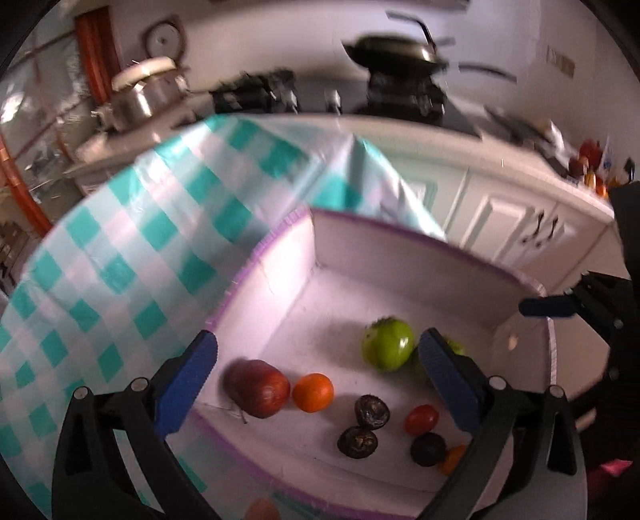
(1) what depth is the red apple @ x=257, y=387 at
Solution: 21.0 cm
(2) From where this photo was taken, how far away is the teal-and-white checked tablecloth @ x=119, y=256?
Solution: 32.7 cm
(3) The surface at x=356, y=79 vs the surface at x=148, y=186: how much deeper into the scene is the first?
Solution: 37.6 cm
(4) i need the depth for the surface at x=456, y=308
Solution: 28.9 cm
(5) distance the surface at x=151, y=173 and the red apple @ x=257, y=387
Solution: 39.7 cm
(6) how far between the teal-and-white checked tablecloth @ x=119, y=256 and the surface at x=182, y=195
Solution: 16.0 cm
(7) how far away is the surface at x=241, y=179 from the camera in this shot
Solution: 35.2 cm
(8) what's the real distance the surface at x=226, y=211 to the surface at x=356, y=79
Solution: 76.7 cm
